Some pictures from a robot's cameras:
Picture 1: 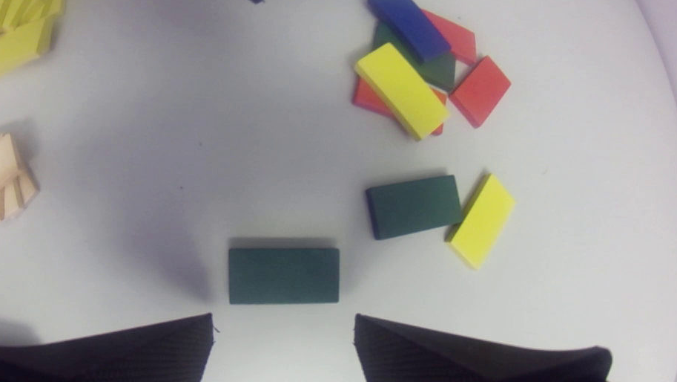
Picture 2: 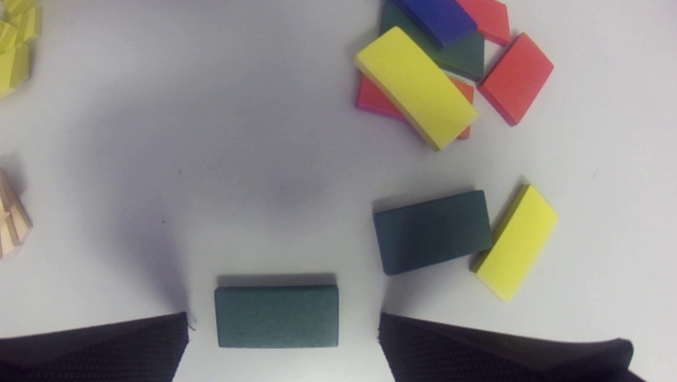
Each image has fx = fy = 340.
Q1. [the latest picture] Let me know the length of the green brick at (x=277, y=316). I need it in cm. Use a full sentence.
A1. The estimated length of the green brick at (x=277, y=316) is 4.1 cm.

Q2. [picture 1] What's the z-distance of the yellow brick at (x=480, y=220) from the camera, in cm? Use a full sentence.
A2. The image puts the yellow brick at (x=480, y=220) at a depth of 13.6 cm.

